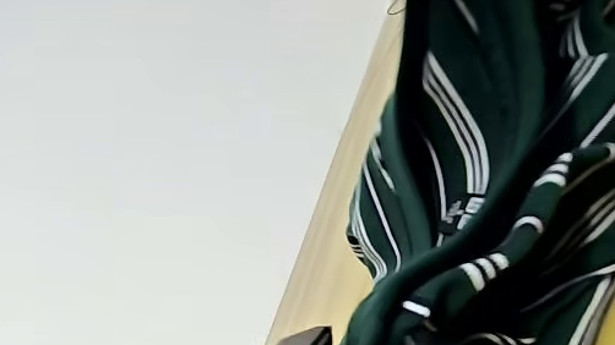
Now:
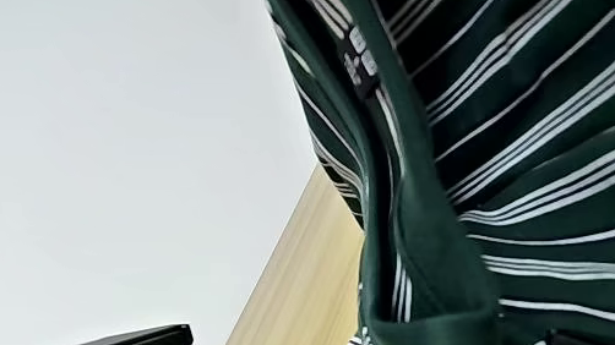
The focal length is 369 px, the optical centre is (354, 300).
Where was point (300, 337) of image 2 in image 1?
out of view
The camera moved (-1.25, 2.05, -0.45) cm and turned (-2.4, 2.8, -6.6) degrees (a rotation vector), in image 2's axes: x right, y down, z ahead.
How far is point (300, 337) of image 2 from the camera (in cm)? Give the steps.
In image 1: out of view, so can't triangulate
Estimated depth ~ 39.6 cm
